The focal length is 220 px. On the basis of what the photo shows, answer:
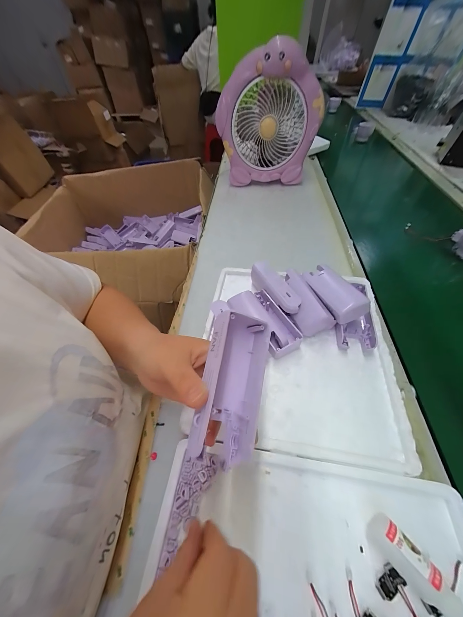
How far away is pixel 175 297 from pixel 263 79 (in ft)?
1.761

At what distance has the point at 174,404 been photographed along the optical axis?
11.20 inches

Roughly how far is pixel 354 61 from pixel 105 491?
2881mm

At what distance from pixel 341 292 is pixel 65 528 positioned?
1.137ft

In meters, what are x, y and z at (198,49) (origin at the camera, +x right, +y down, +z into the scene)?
(-0.266, -2.061, 1.738)

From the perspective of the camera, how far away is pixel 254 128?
55.6 cm

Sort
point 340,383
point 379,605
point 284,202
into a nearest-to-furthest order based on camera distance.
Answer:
point 379,605
point 340,383
point 284,202

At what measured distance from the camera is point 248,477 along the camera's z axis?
226 millimetres

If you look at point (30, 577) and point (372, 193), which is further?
point (372, 193)

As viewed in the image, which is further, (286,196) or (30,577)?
(286,196)

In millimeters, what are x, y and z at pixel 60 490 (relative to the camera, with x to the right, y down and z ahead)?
(-113, 120, 144)

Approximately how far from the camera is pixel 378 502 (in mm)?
207

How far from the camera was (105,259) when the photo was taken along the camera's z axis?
19.18 inches

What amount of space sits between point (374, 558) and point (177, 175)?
1.073 m

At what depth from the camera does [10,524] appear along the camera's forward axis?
0.403 ft

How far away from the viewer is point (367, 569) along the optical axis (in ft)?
0.595

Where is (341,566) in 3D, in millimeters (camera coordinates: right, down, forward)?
(93, 218, 184)

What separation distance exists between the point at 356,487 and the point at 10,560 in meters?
0.261

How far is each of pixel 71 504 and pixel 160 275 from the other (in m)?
0.437

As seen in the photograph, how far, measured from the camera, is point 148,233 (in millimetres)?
898

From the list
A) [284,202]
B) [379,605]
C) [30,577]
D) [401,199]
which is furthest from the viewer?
[401,199]

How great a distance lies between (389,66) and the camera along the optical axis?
1.004 meters
